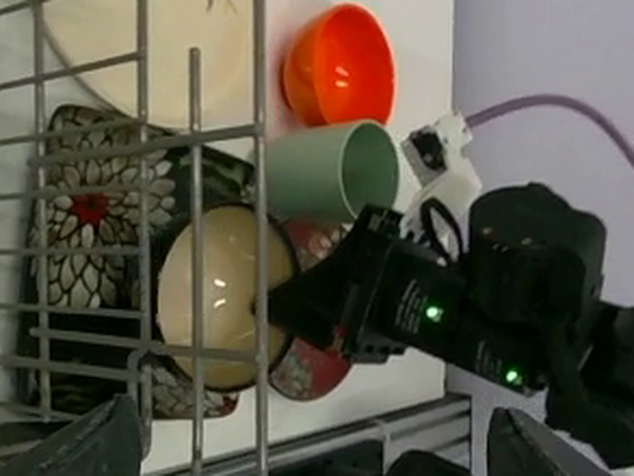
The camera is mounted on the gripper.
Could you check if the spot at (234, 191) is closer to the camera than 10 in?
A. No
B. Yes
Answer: A
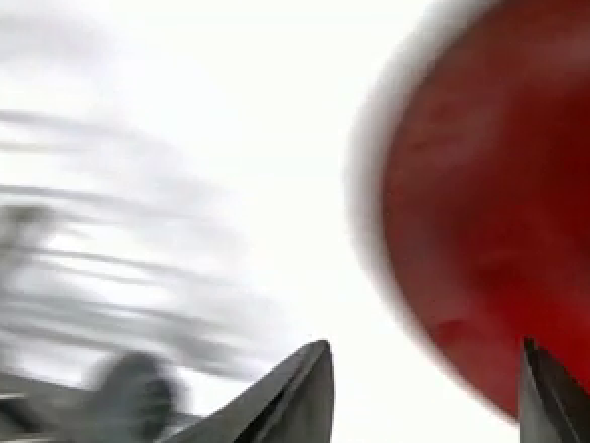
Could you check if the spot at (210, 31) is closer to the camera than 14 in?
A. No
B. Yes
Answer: B
